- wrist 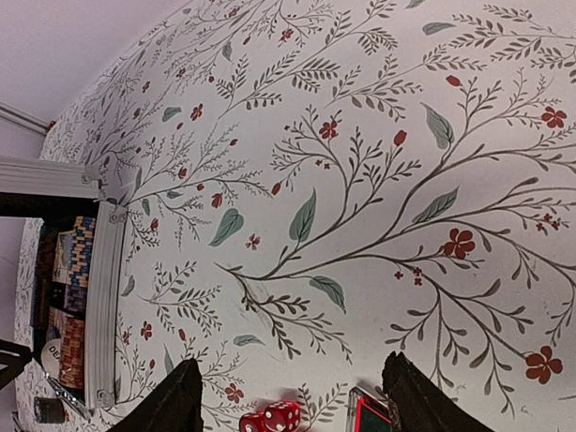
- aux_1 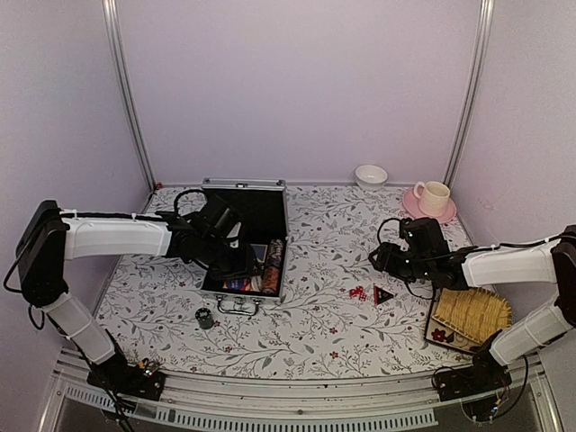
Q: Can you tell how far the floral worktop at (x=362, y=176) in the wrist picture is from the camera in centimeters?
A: 17.9 centimetres
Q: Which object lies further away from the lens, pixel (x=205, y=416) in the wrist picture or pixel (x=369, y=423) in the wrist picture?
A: Pixel (x=205, y=416) in the wrist picture
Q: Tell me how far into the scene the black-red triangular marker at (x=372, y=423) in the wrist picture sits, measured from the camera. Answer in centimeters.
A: 13.6 centimetres
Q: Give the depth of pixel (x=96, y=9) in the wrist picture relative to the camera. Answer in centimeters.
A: 38.6 centimetres
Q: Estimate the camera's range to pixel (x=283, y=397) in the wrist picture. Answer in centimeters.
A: 16.8 centimetres
